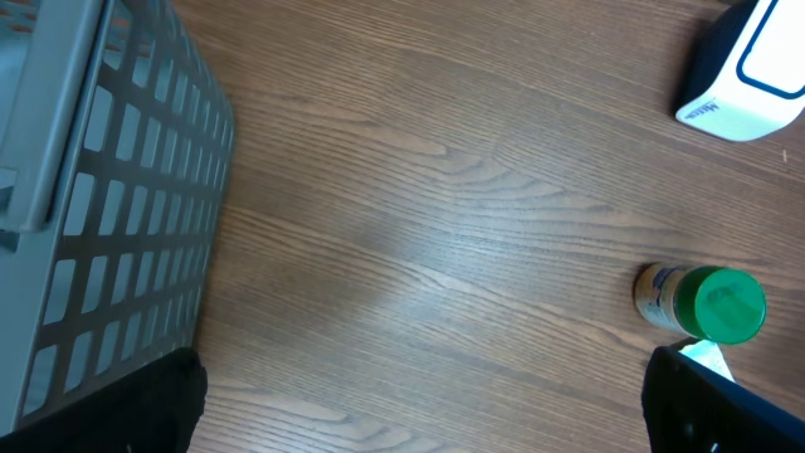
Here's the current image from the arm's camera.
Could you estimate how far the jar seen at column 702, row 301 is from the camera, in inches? ~13.5 inches
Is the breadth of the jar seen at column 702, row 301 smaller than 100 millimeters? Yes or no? yes
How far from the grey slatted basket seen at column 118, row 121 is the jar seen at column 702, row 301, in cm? ~42.5 centimeters
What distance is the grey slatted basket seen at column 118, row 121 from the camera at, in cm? ~17.2 centimeters
